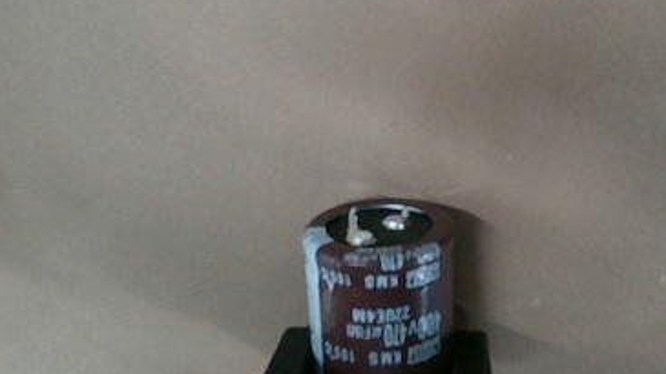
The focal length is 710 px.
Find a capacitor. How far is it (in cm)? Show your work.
Location: (378, 256)
Edges: (311, 331), (451, 331)
Size in pixels = 451 - 311 = 140 px
True size ≈ 2.8 cm
Distance from the camera = focal length · true size / size in pixels = 710 · 2.8 / 140 = 14.2 cm
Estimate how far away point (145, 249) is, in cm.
17.2
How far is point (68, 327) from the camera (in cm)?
18.3
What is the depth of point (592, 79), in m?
0.141
